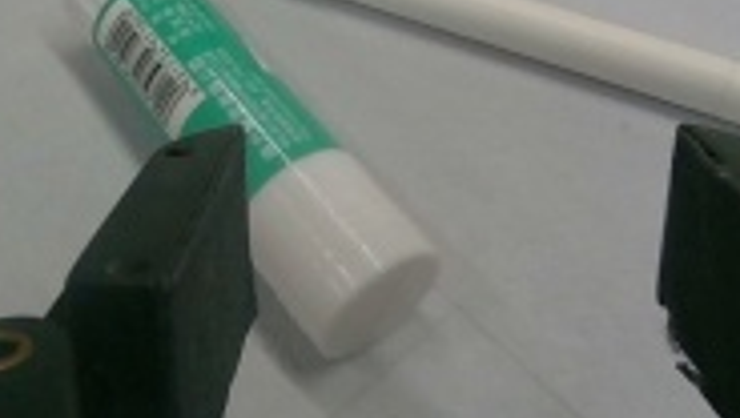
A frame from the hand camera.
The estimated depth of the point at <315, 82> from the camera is 0.192 m.
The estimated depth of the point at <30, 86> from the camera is 0.187 m.
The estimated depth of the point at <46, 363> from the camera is 0.065 m.
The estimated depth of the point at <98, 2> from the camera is 0.173 m.
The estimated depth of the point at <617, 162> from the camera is 0.185 m.
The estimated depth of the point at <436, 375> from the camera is 0.156 m.
